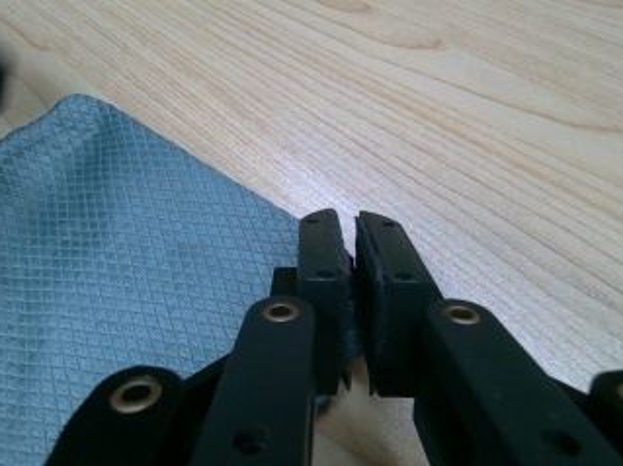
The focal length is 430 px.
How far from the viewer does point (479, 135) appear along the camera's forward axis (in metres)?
0.13

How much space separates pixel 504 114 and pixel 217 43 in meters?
0.11

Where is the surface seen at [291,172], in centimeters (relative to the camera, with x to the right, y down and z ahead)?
(-0.6, -1.9, 13.1)

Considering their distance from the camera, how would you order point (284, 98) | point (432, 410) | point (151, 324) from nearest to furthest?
point (432, 410)
point (151, 324)
point (284, 98)

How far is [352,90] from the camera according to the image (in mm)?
145

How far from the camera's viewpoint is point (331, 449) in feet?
0.31

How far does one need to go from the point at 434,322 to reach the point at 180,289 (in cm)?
6.9

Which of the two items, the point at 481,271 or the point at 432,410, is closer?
the point at 432,410

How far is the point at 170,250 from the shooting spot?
0.11m

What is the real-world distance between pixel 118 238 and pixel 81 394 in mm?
38

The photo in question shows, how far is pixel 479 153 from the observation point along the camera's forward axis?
130mm

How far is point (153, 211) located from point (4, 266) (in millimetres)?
46

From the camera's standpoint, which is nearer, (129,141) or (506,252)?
(506,252)

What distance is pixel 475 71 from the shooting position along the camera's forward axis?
0.15 meters

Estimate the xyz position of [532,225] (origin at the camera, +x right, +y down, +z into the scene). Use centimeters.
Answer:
(6.1, -0.2, 11.8)

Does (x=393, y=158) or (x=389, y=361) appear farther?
(x=393, y=158)

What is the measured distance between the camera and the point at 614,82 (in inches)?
5.52

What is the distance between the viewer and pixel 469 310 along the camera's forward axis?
0.229 ft

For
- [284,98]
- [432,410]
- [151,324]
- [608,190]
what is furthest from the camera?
[284,98]

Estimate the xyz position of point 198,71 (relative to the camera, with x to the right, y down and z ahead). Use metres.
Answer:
(-0.041, -0.059, 0.155)

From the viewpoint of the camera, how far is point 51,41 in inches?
6.65

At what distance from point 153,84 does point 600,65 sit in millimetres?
156

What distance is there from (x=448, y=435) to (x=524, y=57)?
0.14 metres
